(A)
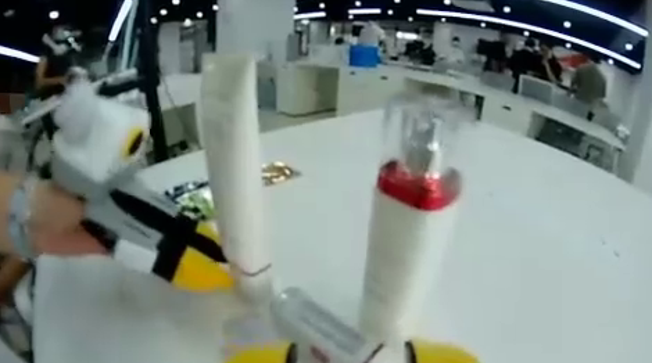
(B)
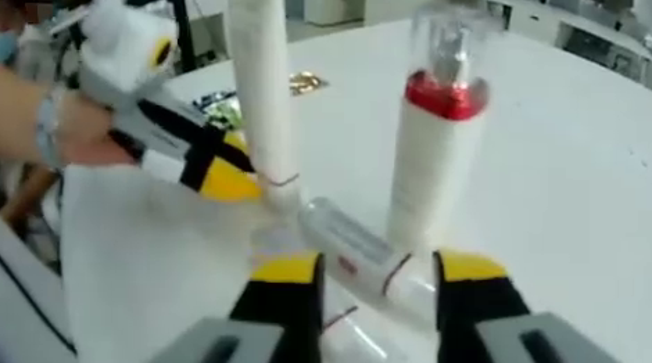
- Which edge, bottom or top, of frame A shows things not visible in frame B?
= top
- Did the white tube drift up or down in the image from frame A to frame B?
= up
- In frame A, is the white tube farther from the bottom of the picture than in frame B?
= no
